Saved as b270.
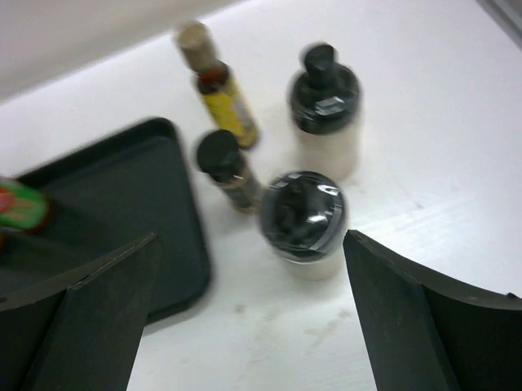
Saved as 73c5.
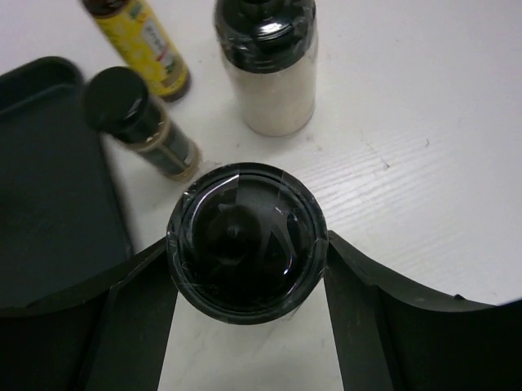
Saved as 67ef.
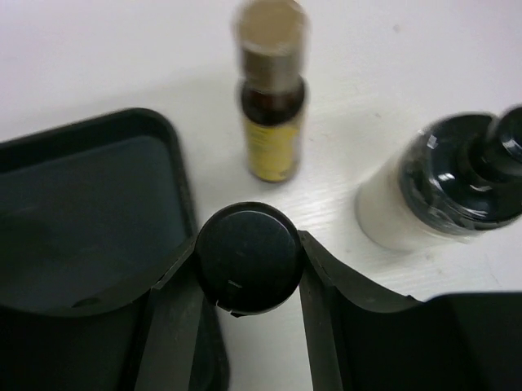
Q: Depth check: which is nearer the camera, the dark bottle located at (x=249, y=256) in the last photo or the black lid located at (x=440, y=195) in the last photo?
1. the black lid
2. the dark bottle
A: 2
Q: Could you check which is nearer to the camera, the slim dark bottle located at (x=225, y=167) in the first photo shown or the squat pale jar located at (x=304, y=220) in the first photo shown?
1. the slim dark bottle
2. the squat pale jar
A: 2
